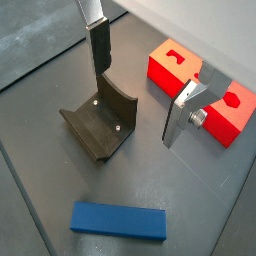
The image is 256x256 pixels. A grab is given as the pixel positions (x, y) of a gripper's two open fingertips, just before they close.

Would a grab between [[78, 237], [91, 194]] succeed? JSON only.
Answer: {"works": false, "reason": "off_balance"}

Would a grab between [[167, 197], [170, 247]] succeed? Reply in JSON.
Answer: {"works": false, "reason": "slips"}

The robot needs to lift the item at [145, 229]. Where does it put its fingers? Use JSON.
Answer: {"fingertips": [[117, 246], [120, 200]]}

